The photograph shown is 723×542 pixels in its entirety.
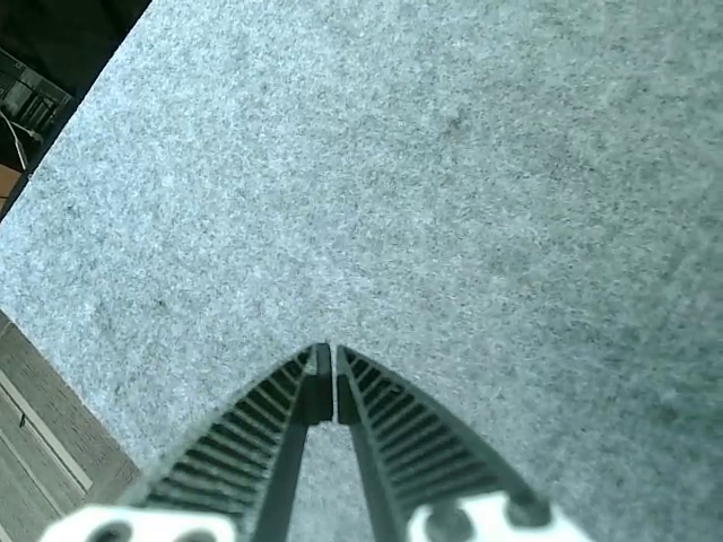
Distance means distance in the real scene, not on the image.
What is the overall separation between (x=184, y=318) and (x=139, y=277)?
45 millimetres

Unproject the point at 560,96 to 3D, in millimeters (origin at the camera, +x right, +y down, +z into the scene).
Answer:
(99, -86, 252)

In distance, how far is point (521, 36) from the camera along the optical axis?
266 mm

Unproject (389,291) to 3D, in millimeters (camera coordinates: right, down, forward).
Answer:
(15, 10, 260)

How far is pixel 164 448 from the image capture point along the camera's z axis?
0.282 metres

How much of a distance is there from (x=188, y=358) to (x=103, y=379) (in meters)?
0.059

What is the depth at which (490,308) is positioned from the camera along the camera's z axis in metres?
0.241

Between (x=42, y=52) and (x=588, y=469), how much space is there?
0.849 m

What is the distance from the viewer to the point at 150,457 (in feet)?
0.932

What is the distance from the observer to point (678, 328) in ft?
0.704

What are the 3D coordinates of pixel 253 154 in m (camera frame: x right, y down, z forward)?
(-0.064, -0.071, 0.307)

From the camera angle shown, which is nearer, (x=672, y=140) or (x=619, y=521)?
(x=619, y=521)

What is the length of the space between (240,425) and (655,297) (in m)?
0.192

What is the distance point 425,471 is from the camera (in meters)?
0.089

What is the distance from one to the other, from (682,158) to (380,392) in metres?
0.195

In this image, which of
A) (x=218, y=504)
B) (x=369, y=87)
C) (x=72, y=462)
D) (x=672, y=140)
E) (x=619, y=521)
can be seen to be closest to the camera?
(x=218, y=504)

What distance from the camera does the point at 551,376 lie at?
8.91 inches

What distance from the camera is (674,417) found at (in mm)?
208

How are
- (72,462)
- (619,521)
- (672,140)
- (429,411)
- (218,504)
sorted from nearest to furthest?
(218,504) < (429,411) < (619,521) < (672,140) < (72,462)

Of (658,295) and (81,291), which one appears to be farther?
(81,291)

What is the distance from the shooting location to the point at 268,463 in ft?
0.304

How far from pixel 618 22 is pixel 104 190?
0.317 m

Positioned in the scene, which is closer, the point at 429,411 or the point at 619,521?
the point at 429,411
